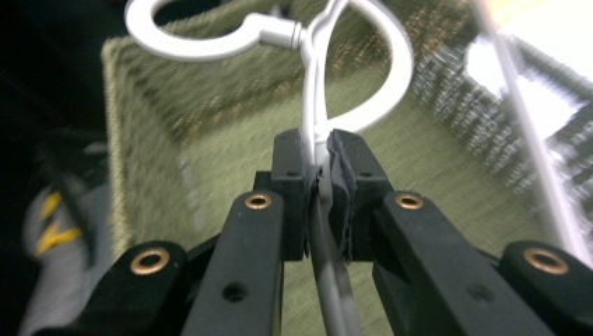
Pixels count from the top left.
Question: The spot at [251, 238] is how far from the camera, in mm? Leave out the unit.
Answer: 62

Question: Along the viewing direction, how far away is the spot at [336, 58], in mm? Leave out the unit.
Answer: 356

Question: What's the depth to the spot at [192, 118], in mm? Leave out the unit.
Answer: 343

Question: From where this photo was taken, how far away is the spot at [179, 226], in mm? Leave out the unit.
Answer: 255

Question: For this image, determine the depth of the spot at [246, 38]. (in mm) Leave out the unit.
Answer: 118

